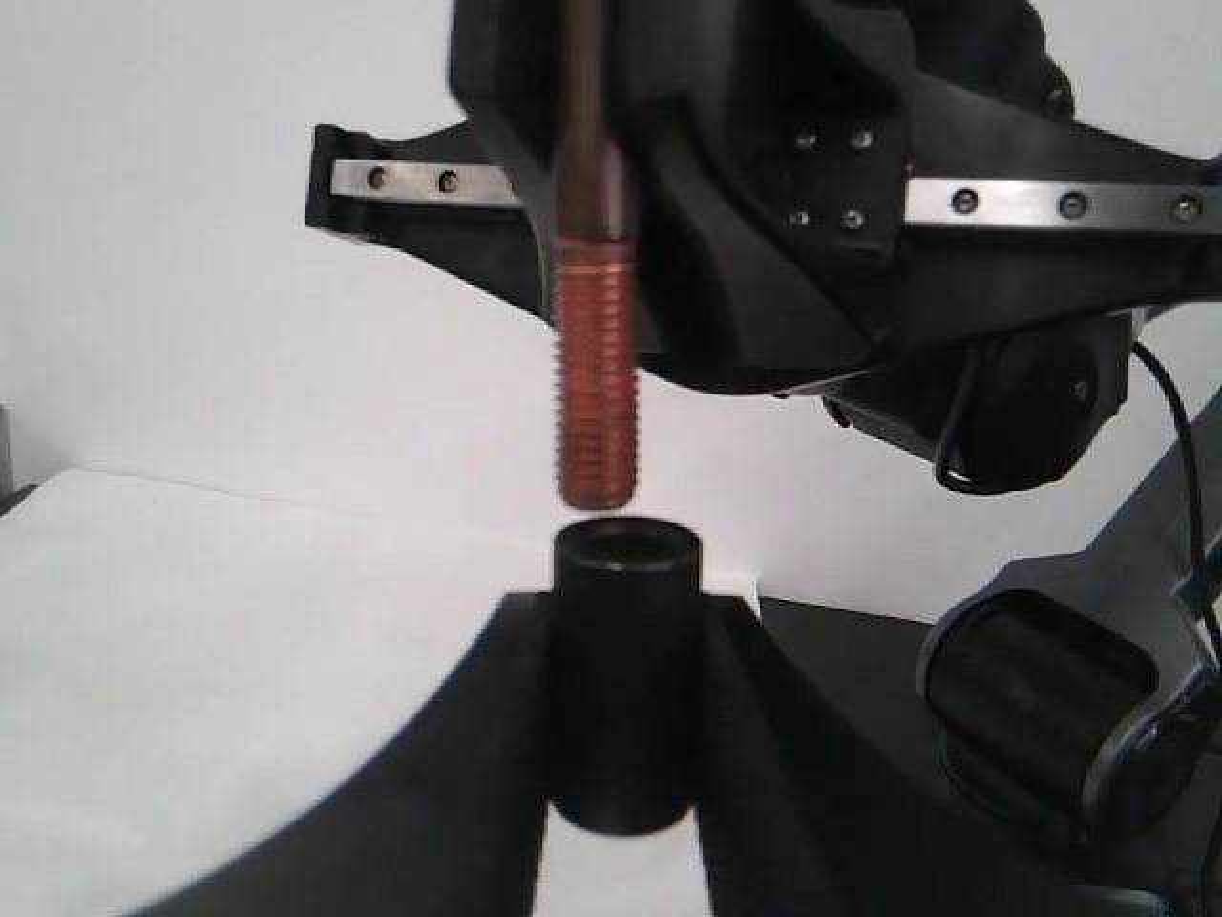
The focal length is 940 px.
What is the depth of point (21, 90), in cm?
63.7
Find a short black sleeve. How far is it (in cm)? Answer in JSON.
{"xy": [625, 679], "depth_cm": 10.3}
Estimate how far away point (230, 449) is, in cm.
71.5
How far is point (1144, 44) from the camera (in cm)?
53.8
